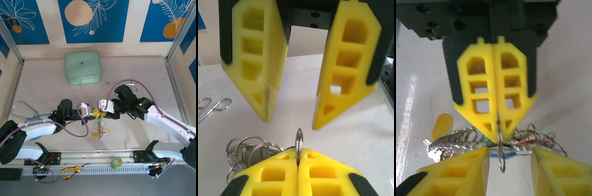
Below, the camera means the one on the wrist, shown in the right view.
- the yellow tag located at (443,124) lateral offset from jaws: Left 10.6 centimetres.
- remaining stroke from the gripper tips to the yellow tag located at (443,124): 13.7 centimetres.
